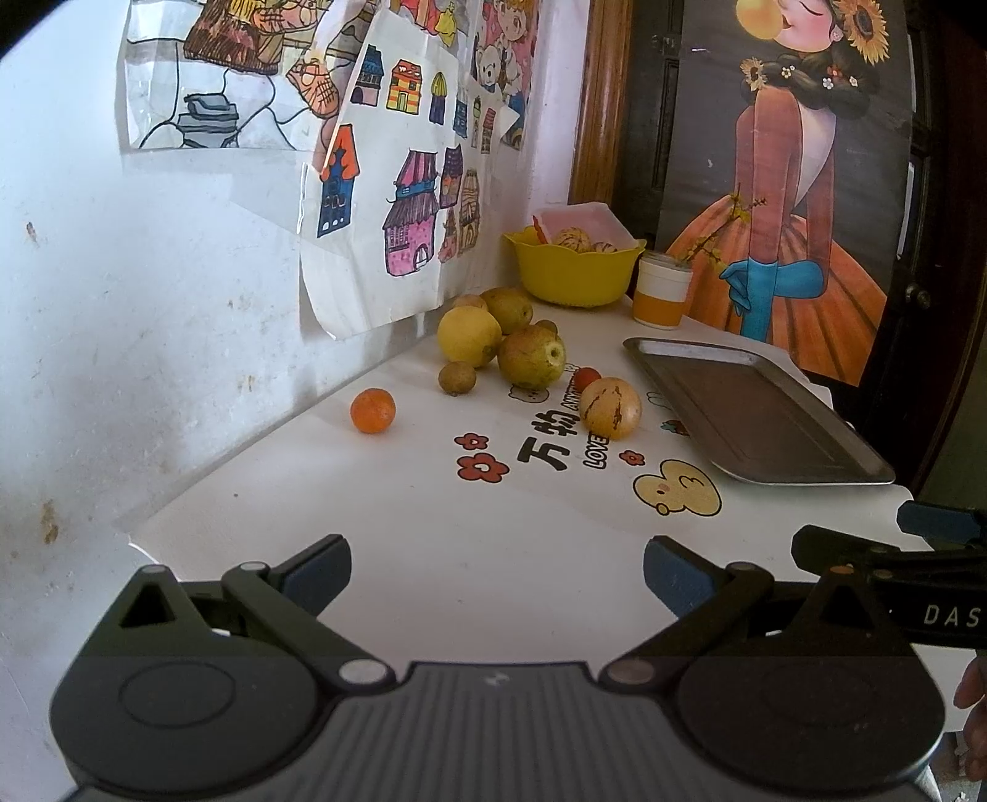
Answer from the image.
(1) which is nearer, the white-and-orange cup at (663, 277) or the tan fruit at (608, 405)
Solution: The tan fruit.
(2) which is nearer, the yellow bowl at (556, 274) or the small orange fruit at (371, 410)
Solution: The small orange fruit.
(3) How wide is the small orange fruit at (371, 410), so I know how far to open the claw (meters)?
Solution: Roughly 0.03 m.
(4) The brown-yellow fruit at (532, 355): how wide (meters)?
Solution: Roughly 0.05 m.
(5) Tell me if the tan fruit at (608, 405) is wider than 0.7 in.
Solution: Yep.
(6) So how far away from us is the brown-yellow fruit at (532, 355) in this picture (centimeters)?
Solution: Roughly 35 cm.
